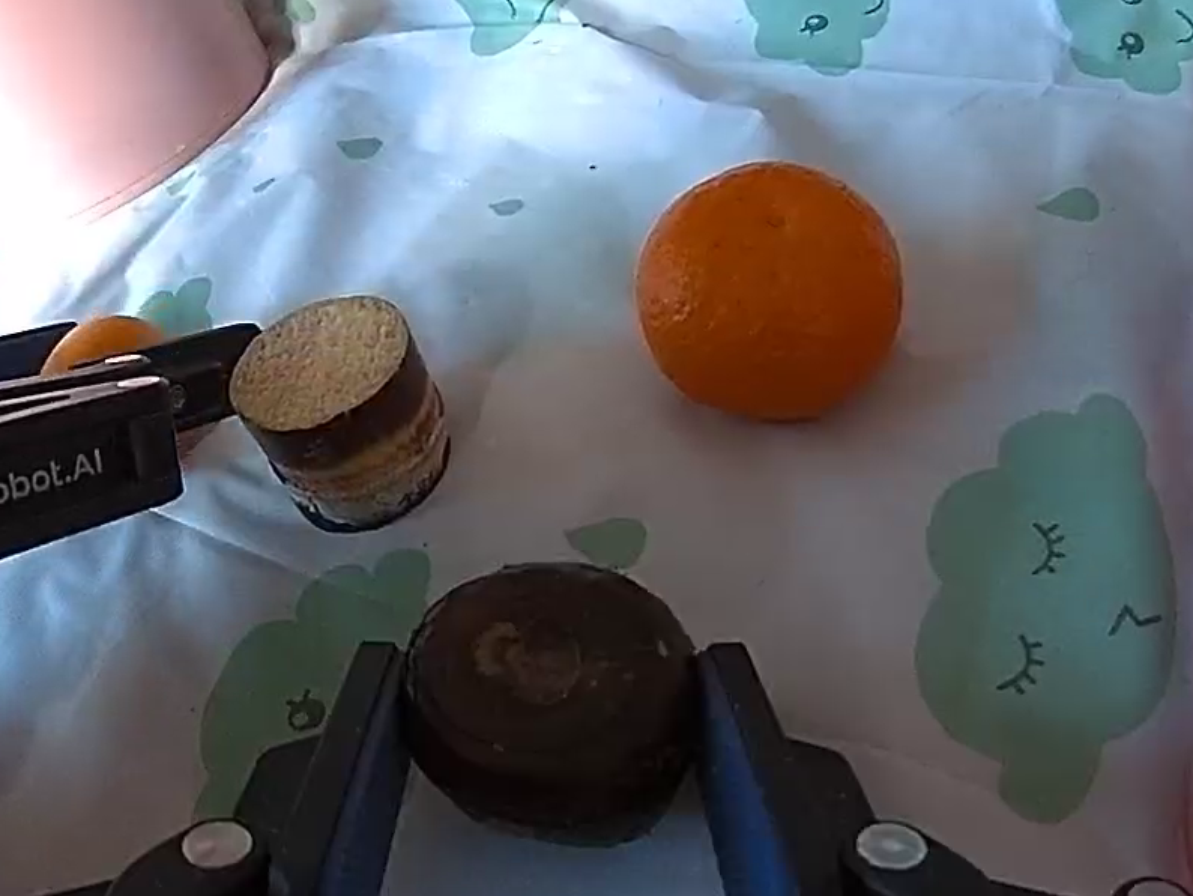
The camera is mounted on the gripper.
(1) If paint floods the photo upward from the bottom, does the orange at pixel [771, 274] stay clear of it longer than the dark brown fruit at pixel [546, 701]?
1. yes
2. no
Solution: 1
(2) From the camera's view, can you rule out the dark brown fruit at pixel [546, 701] being to the left of the orange at pixel [771, 274]?
1. no
2. yes
Solution: 1
(3) A tray lid slides in from the camera's right side. Which is hidden first: the dark brown fruit at pixel [546, 701] or the orange at pixel [771, 274]?
1. the dark brown fruit
2. the orange
Solution: 2
